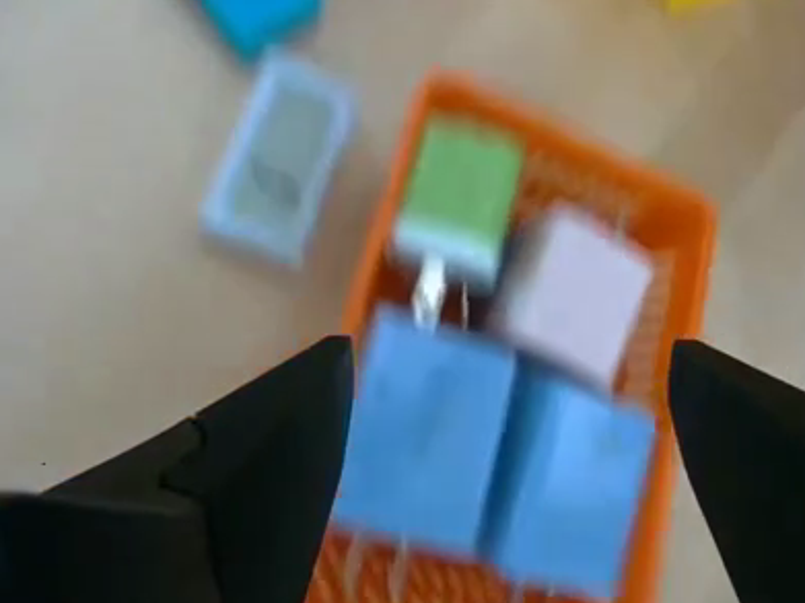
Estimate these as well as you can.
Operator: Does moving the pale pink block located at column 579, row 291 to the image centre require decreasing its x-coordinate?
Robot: yes
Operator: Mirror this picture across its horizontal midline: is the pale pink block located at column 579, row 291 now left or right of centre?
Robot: right
